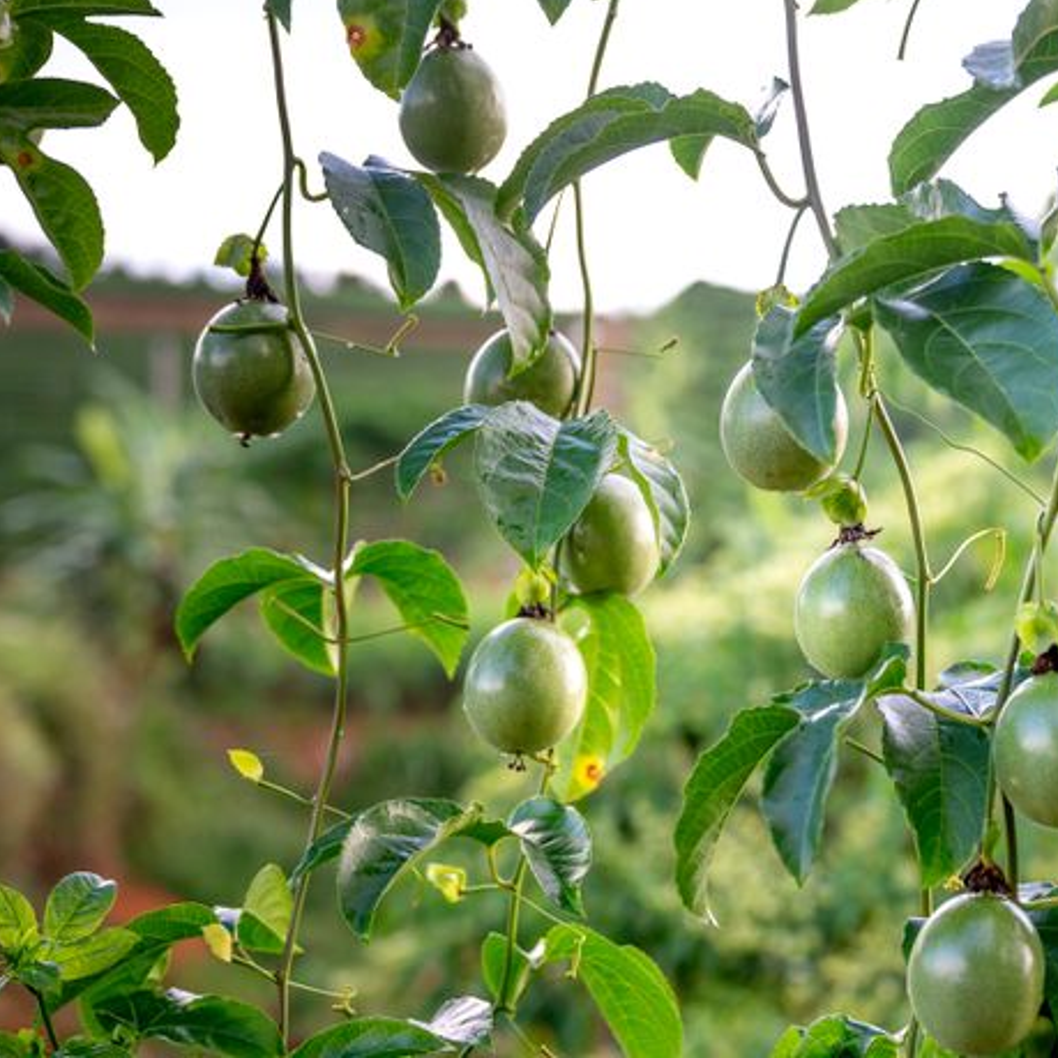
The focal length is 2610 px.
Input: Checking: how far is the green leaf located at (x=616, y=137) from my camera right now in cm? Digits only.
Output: 104.0
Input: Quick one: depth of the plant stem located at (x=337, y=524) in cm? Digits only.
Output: 112.8
